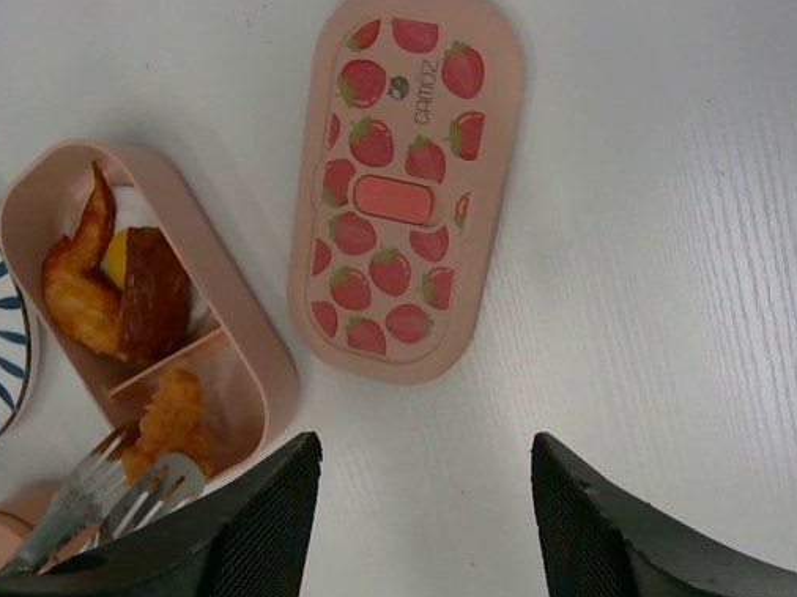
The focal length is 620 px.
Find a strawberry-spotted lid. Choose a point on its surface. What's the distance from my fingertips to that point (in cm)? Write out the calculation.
Where the fingertips would meet: pixel (420, 439), depth ≈ 14.9 cm
Strawberry-spotted lid: pixel (405, 177), depth ≈ 29.9 cm
Forward = object depth − fingertip depth = 29.9 − 14.9 = 15.0 cm
Right of the fingertips ≈ -1.1 cm
Down from the fingertips ≈ -10.6 cm
Distance = √(forward² + right² + down²) = √(15.0² + (-1.1)² + (-10.6)²) = 18.4 cm
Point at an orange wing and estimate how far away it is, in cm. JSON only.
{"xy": [79, 279], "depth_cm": 34.0}
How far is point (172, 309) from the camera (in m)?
0.33
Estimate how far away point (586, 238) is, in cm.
29.2
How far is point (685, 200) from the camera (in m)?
0.28
